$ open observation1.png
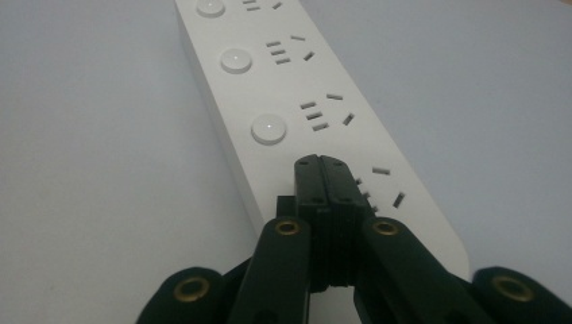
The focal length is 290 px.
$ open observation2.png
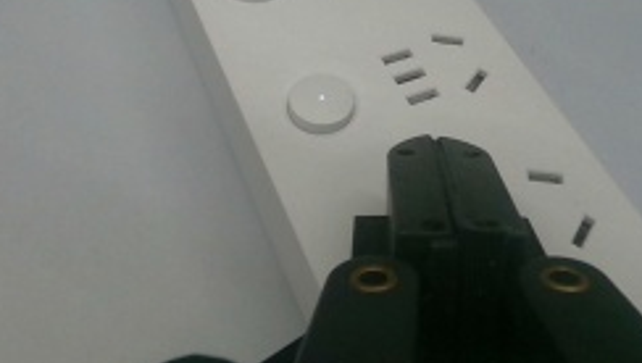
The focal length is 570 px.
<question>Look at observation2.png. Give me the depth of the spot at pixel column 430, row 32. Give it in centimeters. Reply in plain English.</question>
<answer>I'd say 14.4 cm.</answer>
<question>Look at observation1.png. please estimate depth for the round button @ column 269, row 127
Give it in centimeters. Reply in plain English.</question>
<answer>Around 13.2 cm.</answer>
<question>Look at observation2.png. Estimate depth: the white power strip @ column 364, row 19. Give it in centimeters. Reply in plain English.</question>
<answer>14.5 cm.</answer>
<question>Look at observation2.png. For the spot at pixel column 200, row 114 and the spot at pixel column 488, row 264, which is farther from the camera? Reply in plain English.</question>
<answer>It's the spot at pixel column 200, row 114.</answer>
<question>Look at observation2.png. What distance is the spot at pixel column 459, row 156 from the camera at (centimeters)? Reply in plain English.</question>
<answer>The depth is 9.2 cm.</answer>
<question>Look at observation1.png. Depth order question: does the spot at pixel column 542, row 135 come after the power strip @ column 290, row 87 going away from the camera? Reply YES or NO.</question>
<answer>YES</answer>
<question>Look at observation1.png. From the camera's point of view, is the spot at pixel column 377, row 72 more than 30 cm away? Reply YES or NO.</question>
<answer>NO</answer>
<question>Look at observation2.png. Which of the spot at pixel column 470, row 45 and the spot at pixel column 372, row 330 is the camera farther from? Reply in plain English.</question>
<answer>The spot at pixel column 470, row 45 sits farther back.</answer>
